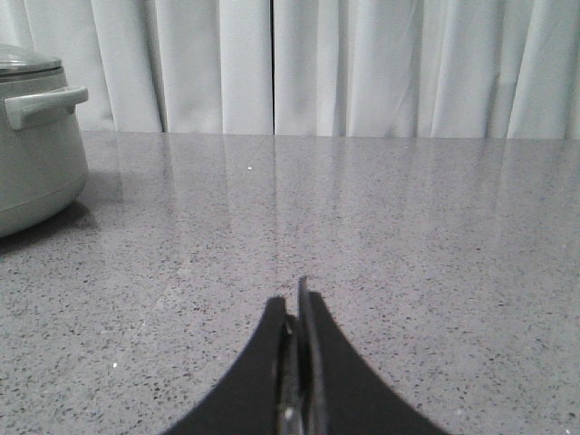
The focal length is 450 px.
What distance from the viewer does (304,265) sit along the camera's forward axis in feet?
1.139

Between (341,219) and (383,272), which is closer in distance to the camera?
(383,272)

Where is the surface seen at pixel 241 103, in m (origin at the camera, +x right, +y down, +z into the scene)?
(-0.078, -0.176, 0.762)

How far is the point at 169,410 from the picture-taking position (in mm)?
217

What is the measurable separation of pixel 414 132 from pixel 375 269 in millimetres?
472

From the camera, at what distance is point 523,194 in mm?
497

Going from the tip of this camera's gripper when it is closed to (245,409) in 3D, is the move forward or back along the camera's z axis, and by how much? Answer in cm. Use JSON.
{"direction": "back", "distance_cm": 4.9}

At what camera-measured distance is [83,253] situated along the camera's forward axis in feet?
1.211

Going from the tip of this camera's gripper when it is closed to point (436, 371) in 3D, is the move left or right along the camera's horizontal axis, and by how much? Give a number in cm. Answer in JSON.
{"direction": "right", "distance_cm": 7.7}

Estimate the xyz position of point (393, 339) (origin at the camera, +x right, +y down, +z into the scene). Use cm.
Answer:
(6.3, 7.8, 26.5)

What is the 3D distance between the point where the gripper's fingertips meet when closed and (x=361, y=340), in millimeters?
161

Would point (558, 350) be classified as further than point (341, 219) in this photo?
No

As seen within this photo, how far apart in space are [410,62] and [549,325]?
52.8 centimetres

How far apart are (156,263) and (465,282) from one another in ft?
0.767

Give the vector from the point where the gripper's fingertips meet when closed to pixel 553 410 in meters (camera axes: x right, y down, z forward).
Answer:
(0.125, 0.066, 0.099)

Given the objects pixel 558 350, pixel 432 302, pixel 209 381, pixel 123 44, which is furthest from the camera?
pixel 123 44

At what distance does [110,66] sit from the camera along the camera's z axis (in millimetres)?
749

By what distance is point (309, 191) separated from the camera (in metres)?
0.506

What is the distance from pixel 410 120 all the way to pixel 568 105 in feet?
0.804

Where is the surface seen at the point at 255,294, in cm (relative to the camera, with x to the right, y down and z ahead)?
(-2.2, 6.1, 31.0)

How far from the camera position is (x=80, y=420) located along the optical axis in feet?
0.697

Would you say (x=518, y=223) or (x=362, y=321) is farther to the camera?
(x=518, y=223)

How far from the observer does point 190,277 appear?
332 millimetres

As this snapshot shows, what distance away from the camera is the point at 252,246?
38.1cm

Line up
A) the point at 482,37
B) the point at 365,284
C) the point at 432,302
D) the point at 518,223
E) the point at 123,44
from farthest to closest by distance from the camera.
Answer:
the point at 123,44
the point at 482,37
the point at 518,223
the point at 365,284
the point at 432,302

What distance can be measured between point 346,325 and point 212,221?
0.640ft

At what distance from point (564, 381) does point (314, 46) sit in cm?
60.6
